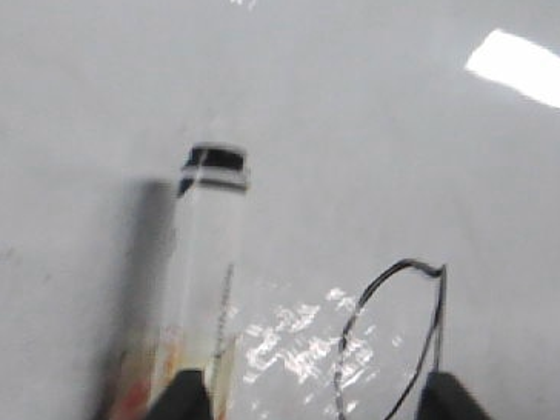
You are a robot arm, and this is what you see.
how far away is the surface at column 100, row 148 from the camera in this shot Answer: 0.174 meters.
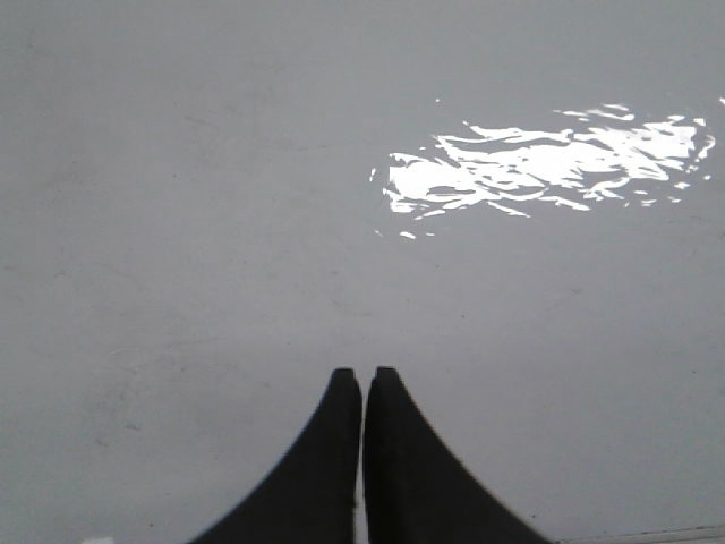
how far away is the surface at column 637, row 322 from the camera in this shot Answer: 0.198 meters.
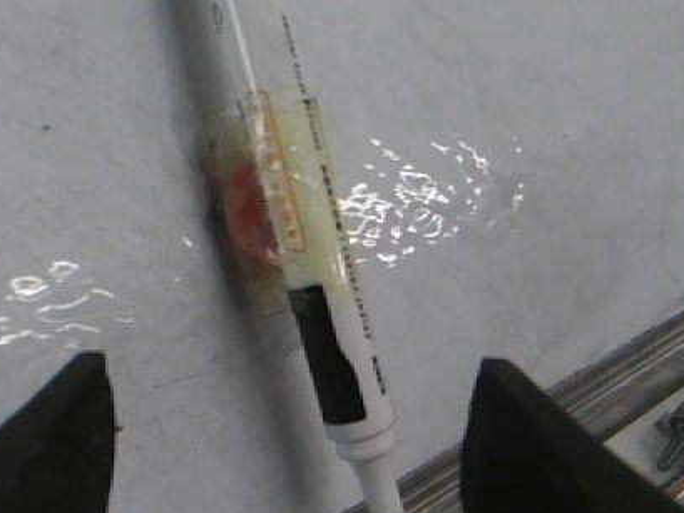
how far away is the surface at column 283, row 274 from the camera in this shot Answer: 0.174 meters.
